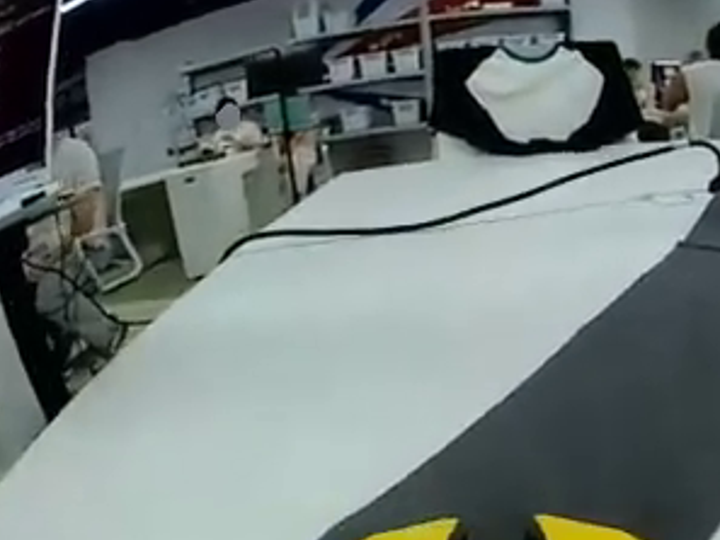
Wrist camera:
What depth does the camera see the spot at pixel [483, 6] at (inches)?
179.9 inches
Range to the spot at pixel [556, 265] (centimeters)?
32.8 centimeters
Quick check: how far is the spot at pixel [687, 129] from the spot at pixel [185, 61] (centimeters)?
533.8 centimeters
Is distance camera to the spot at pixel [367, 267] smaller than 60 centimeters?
yes
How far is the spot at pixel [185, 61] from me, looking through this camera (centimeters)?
551.0 centimeters
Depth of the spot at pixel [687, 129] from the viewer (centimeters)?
231.9 centimeters
